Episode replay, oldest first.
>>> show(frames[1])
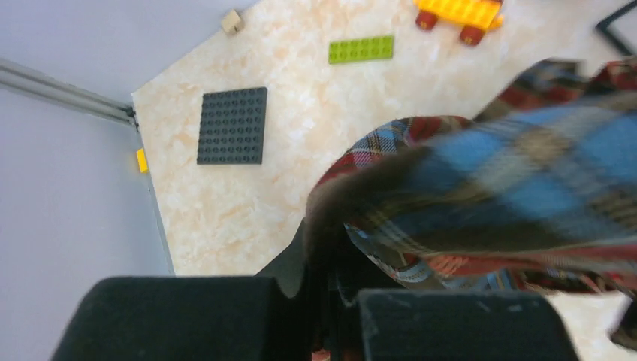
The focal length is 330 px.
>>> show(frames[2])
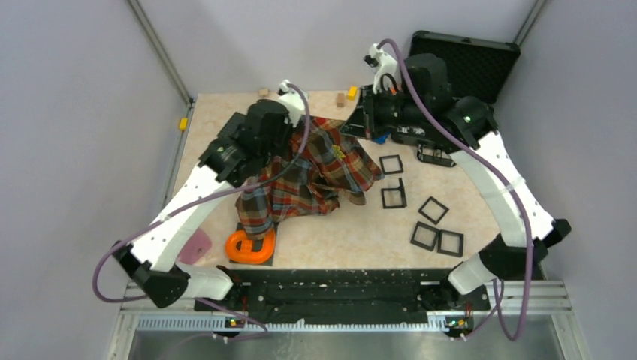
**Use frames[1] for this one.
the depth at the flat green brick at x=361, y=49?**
Approximately 475 millimeters.

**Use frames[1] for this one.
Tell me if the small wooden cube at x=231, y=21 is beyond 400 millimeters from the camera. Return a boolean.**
True

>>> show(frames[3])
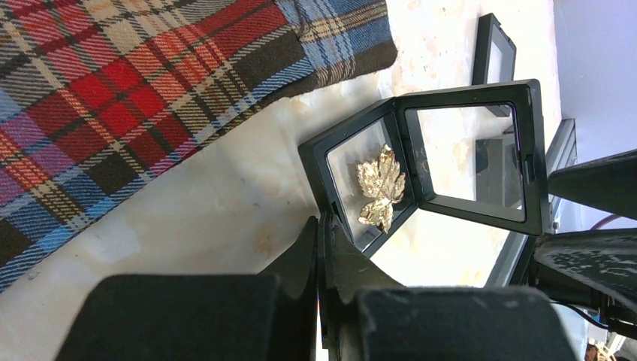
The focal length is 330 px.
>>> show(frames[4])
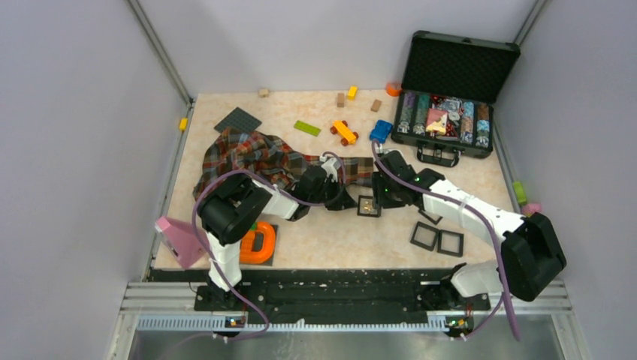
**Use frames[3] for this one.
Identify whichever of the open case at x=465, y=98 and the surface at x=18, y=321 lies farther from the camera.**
The open case at x=465, y=98.

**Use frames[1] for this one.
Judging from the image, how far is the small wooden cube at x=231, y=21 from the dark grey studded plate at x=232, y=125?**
Approximately 187 millimeters.

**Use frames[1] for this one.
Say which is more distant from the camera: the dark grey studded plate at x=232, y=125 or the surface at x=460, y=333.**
The dark grey studded plate at x=232, y=125.

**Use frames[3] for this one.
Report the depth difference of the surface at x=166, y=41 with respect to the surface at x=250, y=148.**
Approximately -40 millimeters.

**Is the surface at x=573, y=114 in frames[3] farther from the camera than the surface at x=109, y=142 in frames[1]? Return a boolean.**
False

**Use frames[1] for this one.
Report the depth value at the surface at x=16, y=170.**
Approximately 474 millimeters.

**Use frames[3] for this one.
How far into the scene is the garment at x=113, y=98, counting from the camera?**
Approximately 86 millimeters.

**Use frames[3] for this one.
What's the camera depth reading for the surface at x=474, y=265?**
Approximately 292 millimeters.

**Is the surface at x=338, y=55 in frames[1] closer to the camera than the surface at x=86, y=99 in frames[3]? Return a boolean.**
False

